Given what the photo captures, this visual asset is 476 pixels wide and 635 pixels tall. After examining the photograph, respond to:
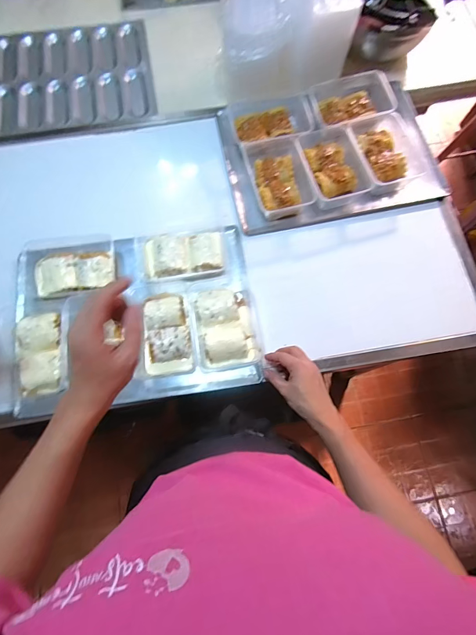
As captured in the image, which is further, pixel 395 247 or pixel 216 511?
pixel 395 247

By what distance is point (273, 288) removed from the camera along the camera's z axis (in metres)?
0.75

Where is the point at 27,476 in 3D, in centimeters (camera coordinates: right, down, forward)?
(-21.5, 16.3, 34.8)

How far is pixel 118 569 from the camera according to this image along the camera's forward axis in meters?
0.20

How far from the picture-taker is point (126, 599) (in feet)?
0.58

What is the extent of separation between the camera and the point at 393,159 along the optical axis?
0.73 meters

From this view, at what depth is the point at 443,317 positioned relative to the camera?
0.67 meters

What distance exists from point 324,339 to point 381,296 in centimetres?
14.9

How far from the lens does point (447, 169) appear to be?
166.1 cm

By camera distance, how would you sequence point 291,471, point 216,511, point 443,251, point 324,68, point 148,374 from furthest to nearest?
point 324,68 → point 443,251 → point 148,374 → point 291,471 → point 216,511

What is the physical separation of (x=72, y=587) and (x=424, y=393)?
1.56 metres

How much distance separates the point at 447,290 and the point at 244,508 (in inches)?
24.04

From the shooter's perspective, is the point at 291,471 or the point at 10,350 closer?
the point at 291,471

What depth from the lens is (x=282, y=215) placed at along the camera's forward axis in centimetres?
71.3

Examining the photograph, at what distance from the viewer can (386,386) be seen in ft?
4.73

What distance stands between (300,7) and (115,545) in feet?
3.10

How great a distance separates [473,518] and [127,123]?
1780 millimetres

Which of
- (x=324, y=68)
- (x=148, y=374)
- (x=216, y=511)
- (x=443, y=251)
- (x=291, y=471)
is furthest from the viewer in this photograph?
(x=324, y=68)

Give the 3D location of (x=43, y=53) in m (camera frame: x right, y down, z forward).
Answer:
(-0.516, -0.701, 0.906)

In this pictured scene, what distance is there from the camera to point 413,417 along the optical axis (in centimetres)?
144.2

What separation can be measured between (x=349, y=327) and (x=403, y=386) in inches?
34.80

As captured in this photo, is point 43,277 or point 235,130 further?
point 235,130

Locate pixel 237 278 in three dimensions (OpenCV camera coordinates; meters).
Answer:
(-0.002, -0.079, 0.688)
